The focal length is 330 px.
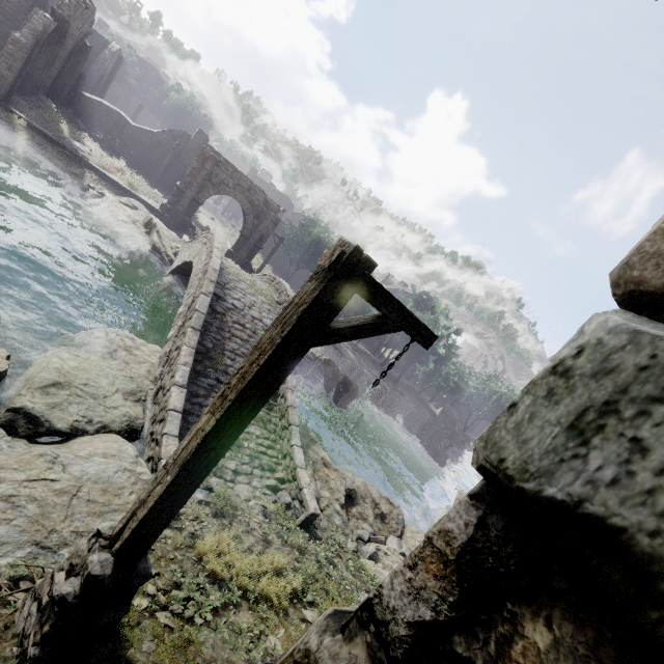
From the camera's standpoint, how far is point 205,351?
10398mm

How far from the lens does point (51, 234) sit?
15.4 metres

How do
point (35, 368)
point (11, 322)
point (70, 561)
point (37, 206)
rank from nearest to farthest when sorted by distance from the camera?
point (70, 561) < point (35, 368) < point (11, 322) < point (37, 206)

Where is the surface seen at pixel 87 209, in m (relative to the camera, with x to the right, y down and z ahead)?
(-13.84, -6.97, 18.81)

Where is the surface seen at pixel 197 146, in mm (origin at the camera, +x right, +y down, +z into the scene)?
(-13291, -18321, 32844)

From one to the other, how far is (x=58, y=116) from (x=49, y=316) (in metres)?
23.3

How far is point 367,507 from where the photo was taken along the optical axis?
11.4m

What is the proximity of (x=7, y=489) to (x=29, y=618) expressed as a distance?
1.99 metres

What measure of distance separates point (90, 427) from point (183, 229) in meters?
22.7

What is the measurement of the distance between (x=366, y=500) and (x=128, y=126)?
121 feet

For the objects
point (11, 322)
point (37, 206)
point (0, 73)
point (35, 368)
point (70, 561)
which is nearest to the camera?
point (70, 561)

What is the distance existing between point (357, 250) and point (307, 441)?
10.2 meters

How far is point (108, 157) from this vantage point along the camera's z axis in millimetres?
26109

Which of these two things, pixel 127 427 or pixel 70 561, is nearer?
pixel 70 561

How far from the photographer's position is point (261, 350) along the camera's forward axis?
2789 mm

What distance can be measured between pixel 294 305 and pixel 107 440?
5.84 meters

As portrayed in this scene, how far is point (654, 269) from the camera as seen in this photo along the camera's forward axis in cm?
86

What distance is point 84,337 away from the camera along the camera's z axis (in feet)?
31.7

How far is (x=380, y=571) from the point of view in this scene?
8.39 metres

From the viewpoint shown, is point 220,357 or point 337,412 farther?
point 337,412

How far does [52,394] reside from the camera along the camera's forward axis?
6.24 meters

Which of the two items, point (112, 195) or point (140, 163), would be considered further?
point (140, 163)

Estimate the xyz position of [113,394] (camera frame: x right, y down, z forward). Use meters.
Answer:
(-5.05, 1.45, 7.68)
